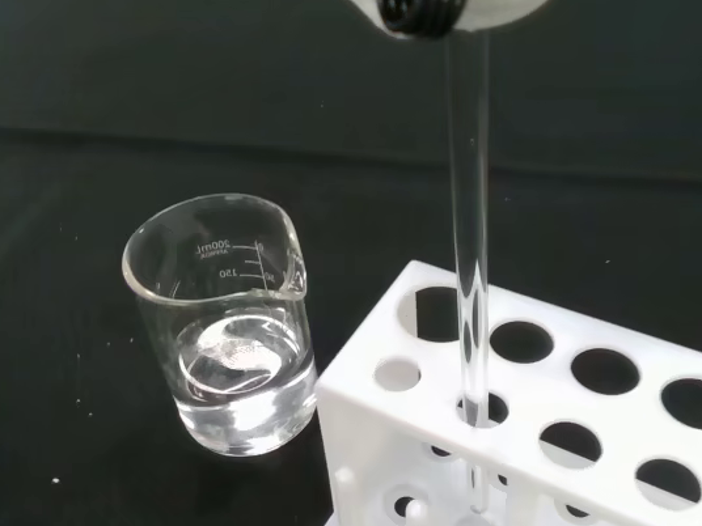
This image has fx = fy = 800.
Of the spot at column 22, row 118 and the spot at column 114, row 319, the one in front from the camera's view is the spot at column 114, row 319.
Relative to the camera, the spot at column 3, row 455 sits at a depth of 36.4 centimeters.
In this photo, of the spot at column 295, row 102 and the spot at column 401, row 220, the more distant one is the spot at column 295, row 102.
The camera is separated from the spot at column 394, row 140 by 53.1 centimeters.
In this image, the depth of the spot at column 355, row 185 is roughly 49.7 centimeters.
